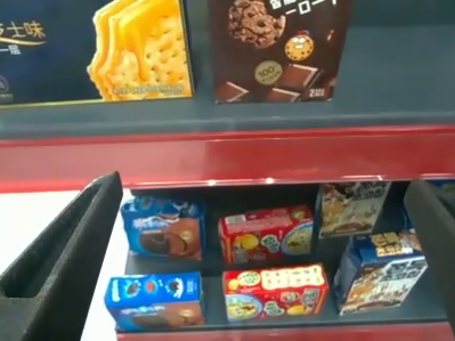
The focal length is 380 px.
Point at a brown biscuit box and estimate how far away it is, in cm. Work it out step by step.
Pixel: (277, 38)
Edges: (212, 51), (342, 51)
Apparent size = 342 - 212 = 130 px
True size ≈ 7.9 cm
Distance from the camera = focal length × true size / apparent size = 380 × 7.9 / 130 = 23.1 cm
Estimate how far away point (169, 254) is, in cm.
63.8
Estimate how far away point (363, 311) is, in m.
0.579
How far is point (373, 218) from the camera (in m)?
0.622
